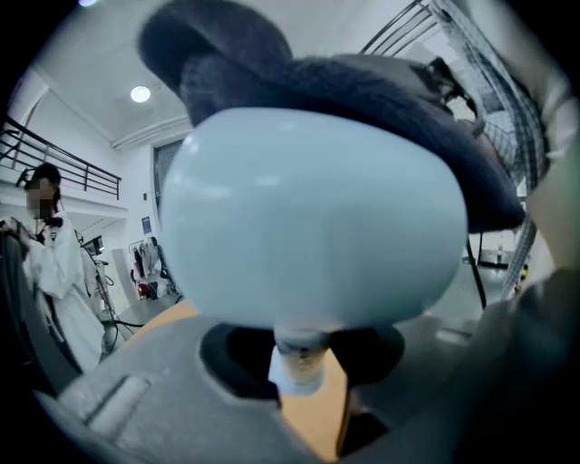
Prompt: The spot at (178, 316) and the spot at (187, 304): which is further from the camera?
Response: The spot at (187, 304) sits farther back.

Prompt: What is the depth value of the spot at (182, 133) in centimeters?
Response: The spot at (182, 133) sits about 271 cm away.

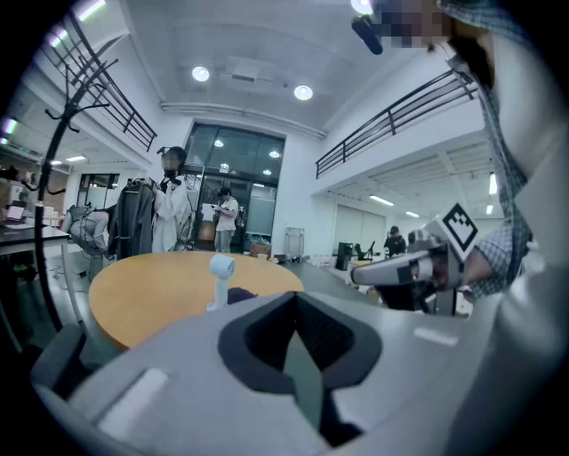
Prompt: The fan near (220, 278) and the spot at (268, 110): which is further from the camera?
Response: The spot at (268, 110) sits farther back.

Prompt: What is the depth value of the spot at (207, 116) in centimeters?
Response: The spot at (207, 116) sits about 319 cm away.

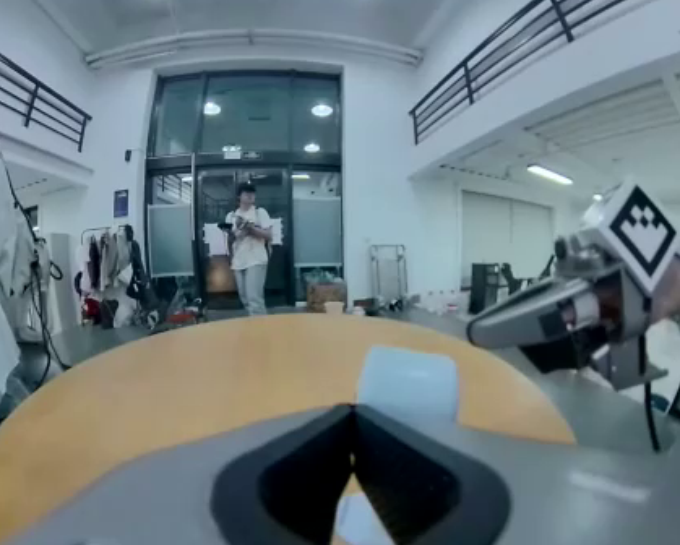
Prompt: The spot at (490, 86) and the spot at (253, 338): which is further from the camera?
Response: The spot at (490, 86) sits farther back.

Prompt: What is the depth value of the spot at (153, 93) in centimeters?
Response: The spot at (153, 93) sits about 297 cm away.

